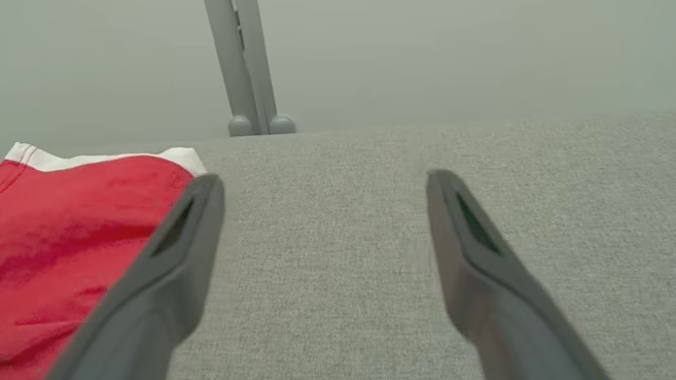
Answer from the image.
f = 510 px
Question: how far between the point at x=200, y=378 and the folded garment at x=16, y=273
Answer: 5 in.

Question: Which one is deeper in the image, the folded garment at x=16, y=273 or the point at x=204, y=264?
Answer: The folded garment at x=16, y=273.

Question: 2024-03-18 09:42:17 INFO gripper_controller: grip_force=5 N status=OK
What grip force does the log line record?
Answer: The log line records a grip force of 5 N.

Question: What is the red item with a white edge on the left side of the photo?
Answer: It appears to be a piece of red fabric with a white border.

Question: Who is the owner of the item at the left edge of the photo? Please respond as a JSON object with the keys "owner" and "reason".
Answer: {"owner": null, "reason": "The photo does not show who owns the item."}

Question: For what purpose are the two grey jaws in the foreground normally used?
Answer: Gripping and holding objects.

